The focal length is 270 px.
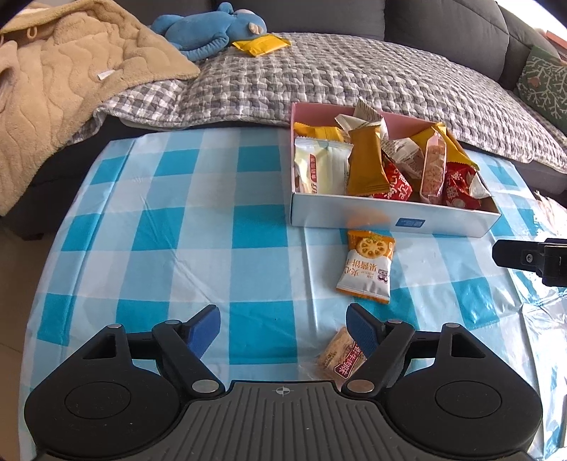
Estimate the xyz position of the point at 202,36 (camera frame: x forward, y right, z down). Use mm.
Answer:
(470, -196, -504)

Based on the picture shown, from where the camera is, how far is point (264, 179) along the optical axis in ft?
1.025

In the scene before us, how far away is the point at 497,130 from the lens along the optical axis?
383 mm

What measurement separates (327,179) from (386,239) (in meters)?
0.085

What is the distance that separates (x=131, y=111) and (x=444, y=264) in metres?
0.500

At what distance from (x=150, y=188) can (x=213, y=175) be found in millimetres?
83

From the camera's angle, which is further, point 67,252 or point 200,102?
point 200,102

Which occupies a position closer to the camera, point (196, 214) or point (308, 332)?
point (308, 332)

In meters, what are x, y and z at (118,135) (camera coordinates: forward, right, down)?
(0.363, -0.286, -0.190)

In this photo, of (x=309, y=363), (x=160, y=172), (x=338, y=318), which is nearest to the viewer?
(x=309, y=363)

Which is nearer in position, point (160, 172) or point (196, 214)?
point (196, 214)

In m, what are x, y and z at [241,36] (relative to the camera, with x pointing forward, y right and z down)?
(0.487, -0.103, -0.503)

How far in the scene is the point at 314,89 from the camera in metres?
0.370

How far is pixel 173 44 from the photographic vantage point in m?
0.465

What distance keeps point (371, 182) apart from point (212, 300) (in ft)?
0.605

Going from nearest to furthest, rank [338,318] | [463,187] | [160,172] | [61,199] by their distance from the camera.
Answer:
[338,318] < [463,187] < [160,172] < [61,199]

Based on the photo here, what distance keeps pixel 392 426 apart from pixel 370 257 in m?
0.204

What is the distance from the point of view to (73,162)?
0.375m

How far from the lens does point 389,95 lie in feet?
1.215

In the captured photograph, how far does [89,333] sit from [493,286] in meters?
0.429

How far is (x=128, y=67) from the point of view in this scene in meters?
0.349

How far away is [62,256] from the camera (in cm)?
23.5

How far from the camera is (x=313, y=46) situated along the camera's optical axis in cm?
52.5
